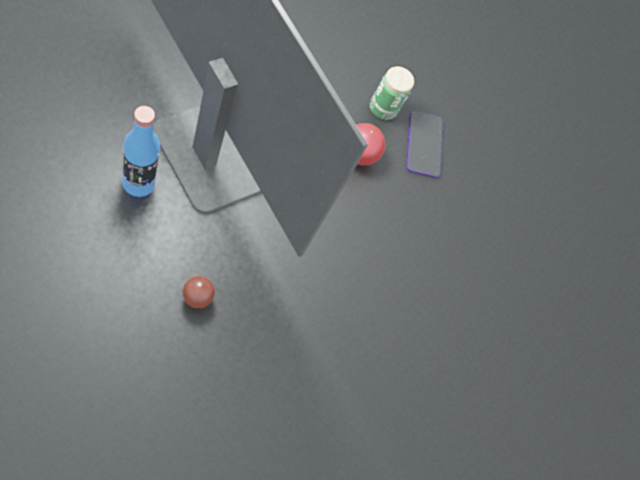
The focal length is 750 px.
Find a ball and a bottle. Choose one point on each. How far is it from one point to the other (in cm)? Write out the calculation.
Ball: pixel (198, 292), depth ~ 129.9 cm
Bottle: pixel (141, 155), depth ~ 127.7 cm
Difference in the image plane ~ 25.2 cm
Depth difference = 129.9 - 127.7 = 2.2 cm
Distance = sqrt(difference in the image plane**2 + depth difference**2) = sqrt(25.2**2 + 2.2**2) = 25.3 cm
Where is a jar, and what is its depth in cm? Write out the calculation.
Pixel: (392, 93)
Edge pixels: (377, 116), (405, 70)
Apparent size = sqrt((405 - 377)**2 + (116 - 70)**2) = 54 px
True size ~ 11.6 cm
Depth = focal length * true size / apparent size = 750 * 11.6 / 54 = 161.1 cm
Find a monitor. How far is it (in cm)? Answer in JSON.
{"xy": [258, 116], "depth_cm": 120.7}
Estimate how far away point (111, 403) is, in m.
1.239
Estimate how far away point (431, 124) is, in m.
1.641
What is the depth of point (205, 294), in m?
1.303
